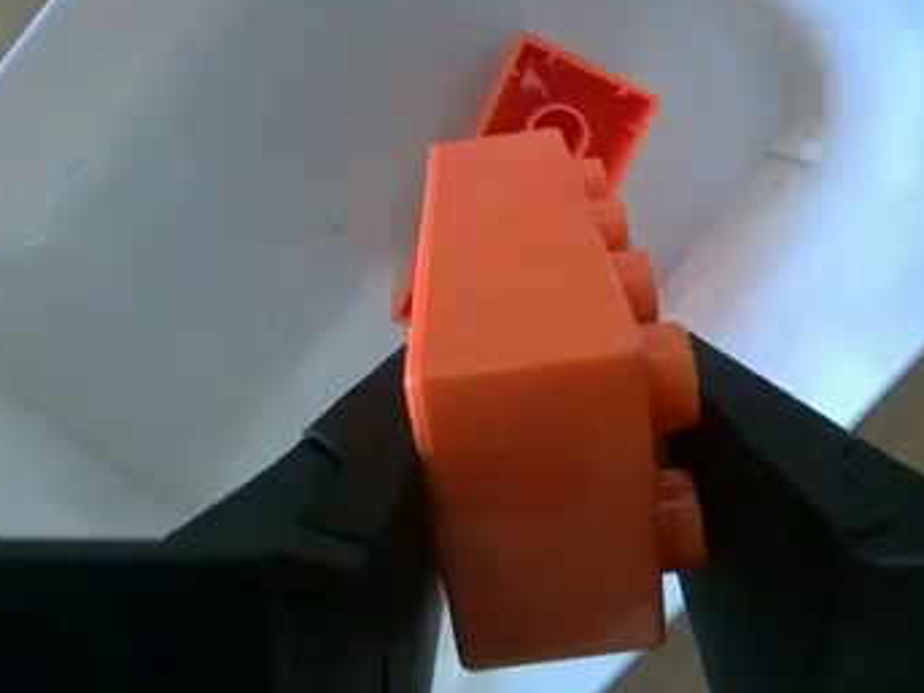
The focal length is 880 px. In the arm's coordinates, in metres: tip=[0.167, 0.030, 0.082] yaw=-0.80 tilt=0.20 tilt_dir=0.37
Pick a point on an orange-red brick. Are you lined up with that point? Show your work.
Orange-red brick: at (542, 400)
Spot straight below the gripper: (563, 373)
Offset right in the image ≈ -0.007 m
Offset up in the image ≈ 0.010 m, ignoring height (the point only appears below the landing spot because of the viewpoint)
Image right, in the arm's axes = (cos(yaw), sin(yaw)) = (cos(-0.80), sin(-0.80)) = (0.697, -0.717)
Image up, in the arm's axes = (-sin(yaw), cos(yaw)) = (0.717, 0.697)
Move = offset right × image right + offset up × image up = -0.007 × (0.697, -0.717) + 0.010 × (0.717, 0.697) = (0.002, 0.012) m
New position = tip + move = (0.167, 0.030) + (0.002, 0.012) = (0.169, 0.042) m
Length of the move = √(0.002² + 0.012²) = 0.012 m
Lined up (within 0.02 m)? 0.012 < 0.02, so yes
